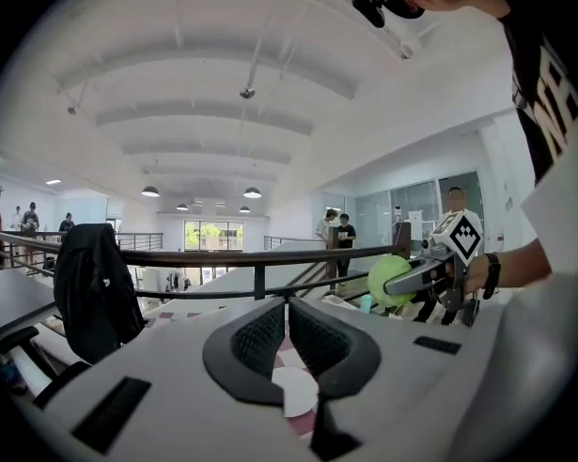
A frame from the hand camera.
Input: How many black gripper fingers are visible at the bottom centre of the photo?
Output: There are two black gripper fingers at the bottom centre.
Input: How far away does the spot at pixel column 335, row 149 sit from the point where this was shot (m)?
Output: 2.52
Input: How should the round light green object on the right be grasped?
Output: It should be grasped gently around its sides with even pressure, so that it neither slips nor is squashed.
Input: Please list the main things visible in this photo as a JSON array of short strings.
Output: ["black gripper fingers", "round light green object", "hand-held gripper device", "black backpack or draped black item", "railing", "pendant lamps", "windows", "people", "table"]
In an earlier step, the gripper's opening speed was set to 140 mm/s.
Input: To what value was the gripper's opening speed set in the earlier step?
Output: 140 mm/s
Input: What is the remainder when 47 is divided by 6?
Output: The remainder is 5.
